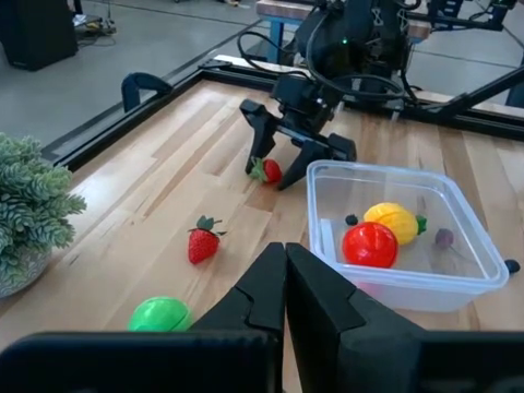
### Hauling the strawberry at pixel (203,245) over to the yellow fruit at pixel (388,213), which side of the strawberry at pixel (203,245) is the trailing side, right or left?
left

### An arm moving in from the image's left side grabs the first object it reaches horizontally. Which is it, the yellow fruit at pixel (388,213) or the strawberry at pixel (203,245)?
the strawberry

